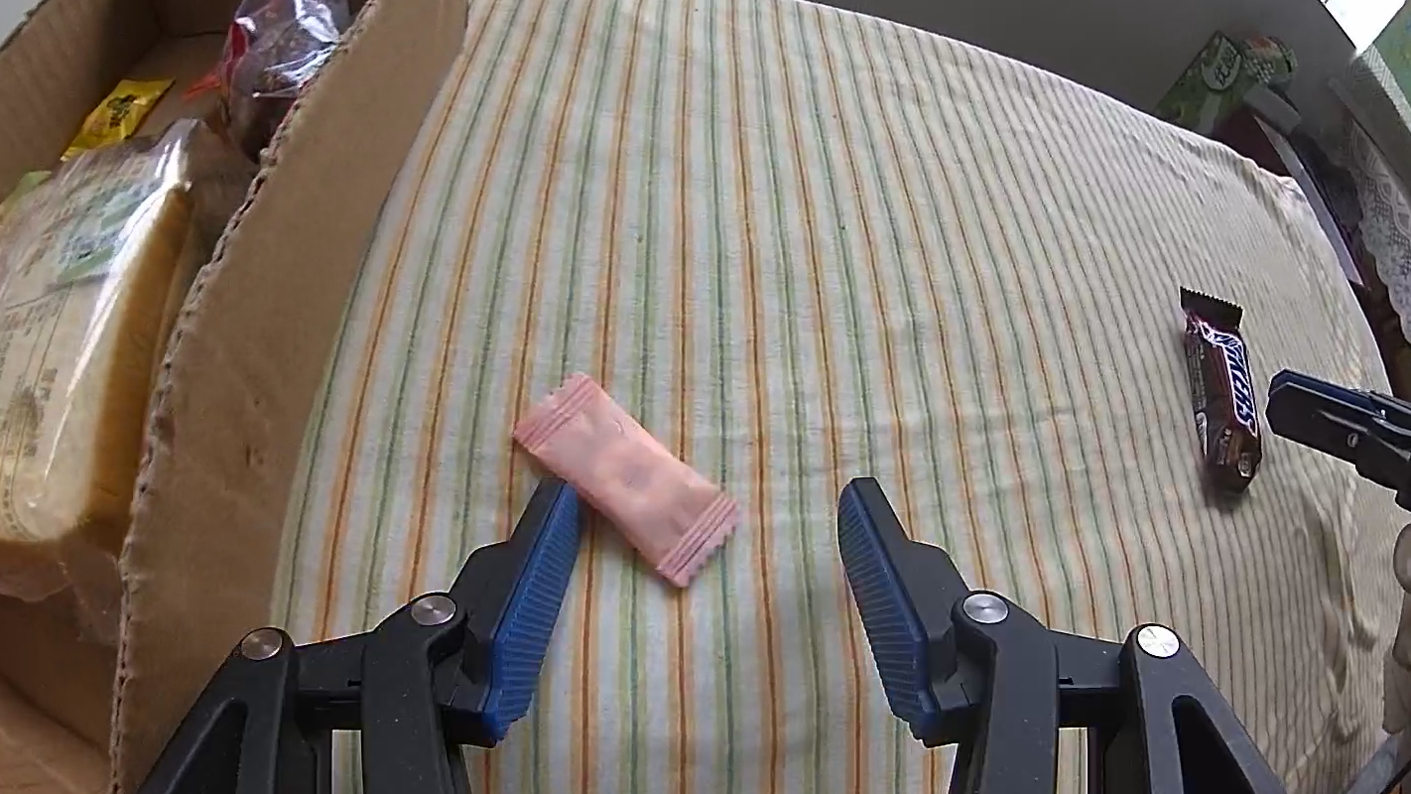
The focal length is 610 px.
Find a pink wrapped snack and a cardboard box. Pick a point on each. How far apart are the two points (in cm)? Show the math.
Pink wrapped snack: pixel (627, 476), depth: about 12.3 cm
Cardboard box: pixel (255, 291), depth: about 7.6 cm
Offset across the image: about 6.5 cm
Depth offset = 12.3 - 7.6 = 4.7 cm
Straight-line distance = sqrt(offset across the image^2 + depth offset^2) = sqrt(6.5^2 + 4.7^2) = 8.0 cm
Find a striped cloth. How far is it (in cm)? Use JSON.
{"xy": [821, 192], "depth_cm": 18.2}
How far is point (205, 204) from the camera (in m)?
0.10
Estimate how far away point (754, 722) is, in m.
0.10
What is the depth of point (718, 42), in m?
0.21
